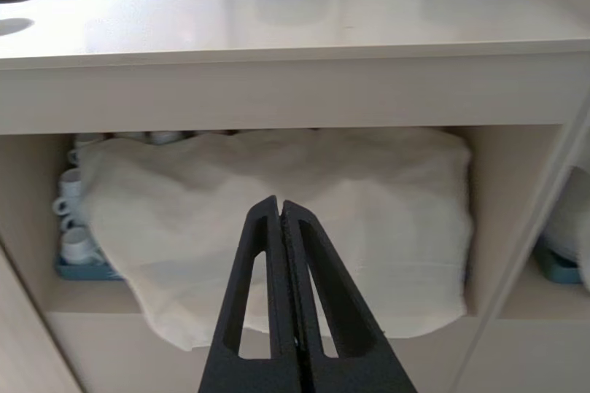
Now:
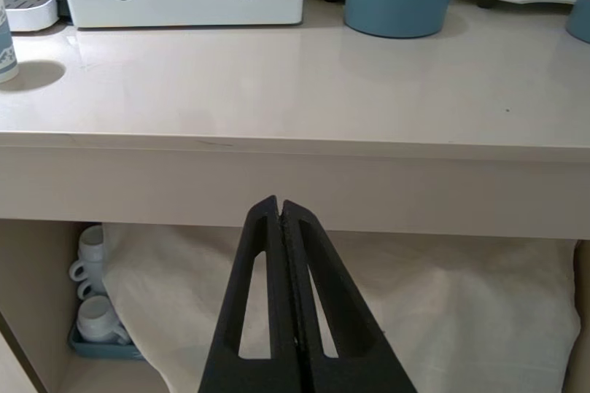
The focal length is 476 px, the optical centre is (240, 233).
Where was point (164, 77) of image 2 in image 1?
[108, 23]
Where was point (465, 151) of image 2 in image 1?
[315, 55]
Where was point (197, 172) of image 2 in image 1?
[128, 84]
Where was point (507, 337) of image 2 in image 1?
[412, 238]
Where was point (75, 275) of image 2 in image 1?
[58, 209]
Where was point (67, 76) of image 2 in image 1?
[36, 26]
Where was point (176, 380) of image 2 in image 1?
[145, 293]
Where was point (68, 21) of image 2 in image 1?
out of view
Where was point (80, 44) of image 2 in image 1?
[47, 6]
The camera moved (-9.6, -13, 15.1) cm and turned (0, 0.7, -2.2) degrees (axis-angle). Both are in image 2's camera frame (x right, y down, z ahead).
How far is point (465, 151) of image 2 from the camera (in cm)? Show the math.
Same point in image 1: (315, 55)
Lens distortion: small
Corrected for the turn = (315, 55) rotated by (0, -0.7, 2.2) degrees = (316, 58)
Shift in x = 316 - 465 = -149 px
Pixels from centre = 316 - 240 = 76 px
Depth = (focal length × move right - pixels from centre × move ahead) / shift = (476 × (-9.6) - 76 × 15.1) / (-149) = (-4569.6 - 1147.6) / (-149) = -5717.2 / (-149) = 38.4 cm
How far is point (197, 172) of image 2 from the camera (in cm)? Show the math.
Same point in image 1: (128, 84)
Lens distortion: small
Corrected for the turn = (128, 84) rotated by (0, -0.7, 2.2) degrees = (128, 79)
Shift in y = 79 - 172 = -93 px
Pixels from centre = 79 - 233 = -154 px
Depth = (focal length × move down - pixels from centre × move ahead) / shift = (476 × (-13) - (-154) × 15.1) / (-93) = (-6188 - (-2325.4)) / (-93) = -3862.6 / (-93) = 41.5 cm
